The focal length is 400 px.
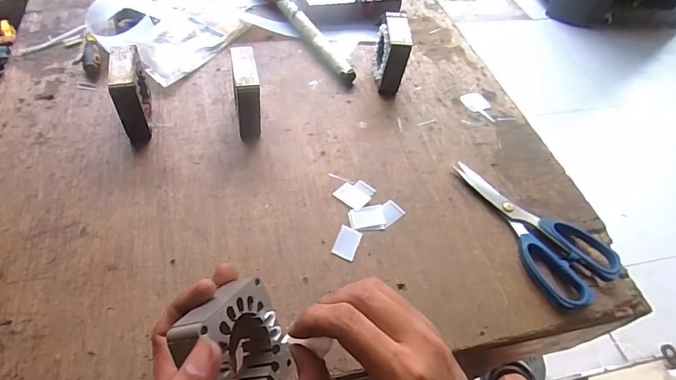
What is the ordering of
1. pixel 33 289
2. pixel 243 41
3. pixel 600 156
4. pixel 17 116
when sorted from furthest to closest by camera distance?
1. pixel 600 156
2. pixel 243 41
3. pixel 17 116
4. pixel 33 289

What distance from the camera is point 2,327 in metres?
0.308

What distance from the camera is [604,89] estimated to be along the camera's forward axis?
1.722 meters

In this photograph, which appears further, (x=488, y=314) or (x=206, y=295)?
(x=488, y=314)

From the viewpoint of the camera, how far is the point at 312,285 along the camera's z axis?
368mm

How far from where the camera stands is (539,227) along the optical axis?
17.04 inches

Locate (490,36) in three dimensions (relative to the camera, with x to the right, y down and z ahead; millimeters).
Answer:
(677, -693, 1856)

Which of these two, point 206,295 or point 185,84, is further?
point 185,84

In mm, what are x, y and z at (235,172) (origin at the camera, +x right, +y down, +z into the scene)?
(-112, -19, 429)

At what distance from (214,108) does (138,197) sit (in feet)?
0.476

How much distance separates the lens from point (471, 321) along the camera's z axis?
36.9cm

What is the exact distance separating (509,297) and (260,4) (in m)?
0.540

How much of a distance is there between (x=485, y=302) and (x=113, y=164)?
39.8 centimetres

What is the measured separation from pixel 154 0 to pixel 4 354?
49.4 centimetres

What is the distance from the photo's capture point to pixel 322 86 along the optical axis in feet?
1.734

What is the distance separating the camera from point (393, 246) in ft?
1.330

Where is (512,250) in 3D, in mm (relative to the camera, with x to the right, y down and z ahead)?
(171, 59, 418)

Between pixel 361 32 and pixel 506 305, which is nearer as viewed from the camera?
pixel 506 305

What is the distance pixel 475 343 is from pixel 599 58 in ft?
6.296

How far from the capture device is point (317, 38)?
552 millimetres

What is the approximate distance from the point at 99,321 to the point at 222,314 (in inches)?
6.17

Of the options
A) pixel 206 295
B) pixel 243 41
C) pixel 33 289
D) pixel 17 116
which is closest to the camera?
pixel 206 295

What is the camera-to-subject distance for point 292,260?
0.379m
